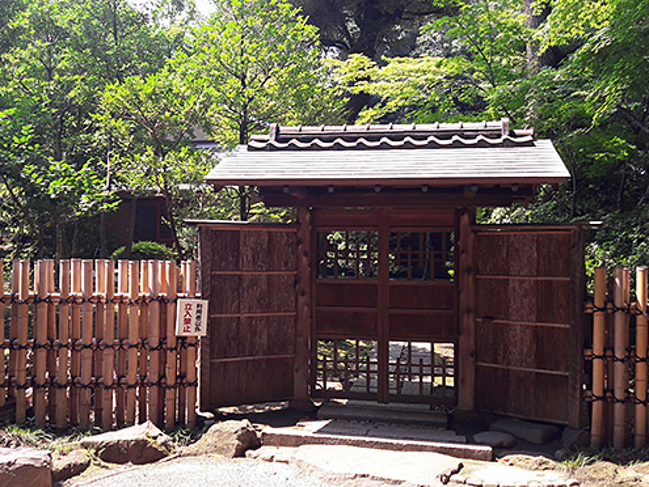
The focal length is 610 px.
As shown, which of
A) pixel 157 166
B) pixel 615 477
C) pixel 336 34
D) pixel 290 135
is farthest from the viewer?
pixel 336 34

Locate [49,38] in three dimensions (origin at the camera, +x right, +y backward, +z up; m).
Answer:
(-7.95, -17.26, 5.92)

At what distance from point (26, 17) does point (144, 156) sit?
696 cm

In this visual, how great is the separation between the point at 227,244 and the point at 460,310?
2.84 metres

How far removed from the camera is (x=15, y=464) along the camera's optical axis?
4851mm

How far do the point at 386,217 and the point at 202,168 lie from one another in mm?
5458

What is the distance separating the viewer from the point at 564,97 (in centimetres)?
1165

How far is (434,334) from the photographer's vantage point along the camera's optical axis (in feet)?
24.4

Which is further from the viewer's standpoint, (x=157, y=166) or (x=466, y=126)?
(x=157, y=166)

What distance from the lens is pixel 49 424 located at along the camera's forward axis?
6.72 m

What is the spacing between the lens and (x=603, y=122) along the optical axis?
12.0m

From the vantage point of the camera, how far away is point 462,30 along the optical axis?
1237 centimetres

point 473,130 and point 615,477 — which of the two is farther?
point 473,130

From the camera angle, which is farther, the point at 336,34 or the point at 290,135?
the point at 336,34

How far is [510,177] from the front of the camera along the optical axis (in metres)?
6.29

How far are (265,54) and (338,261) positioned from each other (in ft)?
19.9

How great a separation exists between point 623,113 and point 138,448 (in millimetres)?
10839

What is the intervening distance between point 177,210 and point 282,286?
647 centimetres

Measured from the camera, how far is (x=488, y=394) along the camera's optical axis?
7.24m

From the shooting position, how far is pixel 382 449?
640 centimetres

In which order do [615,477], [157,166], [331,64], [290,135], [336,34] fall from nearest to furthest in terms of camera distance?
[615,477], [290,135], [157,166], [331,64], [336,34]

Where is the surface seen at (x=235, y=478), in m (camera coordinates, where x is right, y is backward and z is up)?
(-0.81, -5.48, -2.14)

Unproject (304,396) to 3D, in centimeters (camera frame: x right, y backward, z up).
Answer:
(-25, -750, -188)
